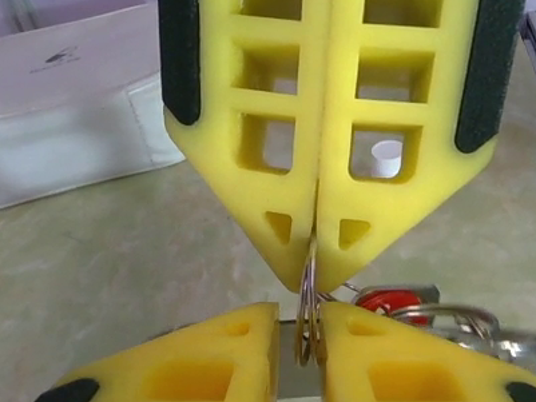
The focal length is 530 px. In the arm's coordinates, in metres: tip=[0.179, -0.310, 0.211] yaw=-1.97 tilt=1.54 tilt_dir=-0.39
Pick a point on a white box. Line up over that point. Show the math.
White box: pixel (43, 111)
Spot straight below the gripper: (297, 294)
Error right in the image ≈ -0.243 m
Error up in the image ≈ 0.325 m
Image right, in the arm's axes = (cos(yaw), sin(yaw)) = (cos(-1.97), sin(-1.97)) = (-0.389, -0.921)
Image up, in the arm's axes = (-sin(yaw), cos(yaw)) = (0.921, -0.389)
Move = error right × image right + error up × image up = -0.243 × (-0.389, -0.921) + 0.325 × (0.921, -0.389) = (0.394, 0.097) m
Goal = tip + move = (0.179, -0.310) + (0.394, 0.097) = (0.573, -0.213) m
Length of the move = √(0.394² + 0.097²) = 0.406 m
Lined up already (within 0.02 m)? 0.406 ≥ 0.02, so no
